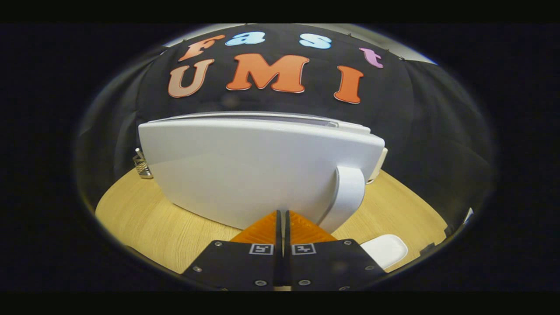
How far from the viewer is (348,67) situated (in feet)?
1.782

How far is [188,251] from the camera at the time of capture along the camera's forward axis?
0.170 metres

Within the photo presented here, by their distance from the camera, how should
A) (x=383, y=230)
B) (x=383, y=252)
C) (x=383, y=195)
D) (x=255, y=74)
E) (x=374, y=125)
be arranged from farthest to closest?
(x=374, y=125), (x=255, y=74), (x=383, y=195), (x=383, y=230), (x=383, y=252)

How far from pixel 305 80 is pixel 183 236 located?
80.7cm

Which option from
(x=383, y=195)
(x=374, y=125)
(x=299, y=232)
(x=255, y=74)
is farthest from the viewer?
(x=374, y=125)

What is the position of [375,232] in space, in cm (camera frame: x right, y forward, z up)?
(21.2, 24.4, -18.6)

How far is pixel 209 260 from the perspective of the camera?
0.173 ft

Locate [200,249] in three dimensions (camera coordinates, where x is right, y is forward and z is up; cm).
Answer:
(-15.5, 18.3, -18.3)

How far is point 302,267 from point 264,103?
27.90 inches

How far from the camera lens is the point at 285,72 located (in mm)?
559

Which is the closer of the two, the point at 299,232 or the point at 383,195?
the point at 299,232

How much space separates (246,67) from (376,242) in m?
0.885

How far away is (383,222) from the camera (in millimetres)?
270

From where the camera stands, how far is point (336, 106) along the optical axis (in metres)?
0.659

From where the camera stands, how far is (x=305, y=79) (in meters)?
0.583

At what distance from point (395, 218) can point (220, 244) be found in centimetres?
42.1

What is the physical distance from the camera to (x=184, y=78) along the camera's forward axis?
503mm

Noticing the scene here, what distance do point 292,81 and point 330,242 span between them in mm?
722

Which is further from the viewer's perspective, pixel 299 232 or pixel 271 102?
pixel 271 102

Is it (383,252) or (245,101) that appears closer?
(383,252)

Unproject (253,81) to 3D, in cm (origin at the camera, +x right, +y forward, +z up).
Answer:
(-14.8, 57.0, 45.2)

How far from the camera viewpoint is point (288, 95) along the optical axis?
0.621 metres

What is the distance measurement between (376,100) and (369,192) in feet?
2.122
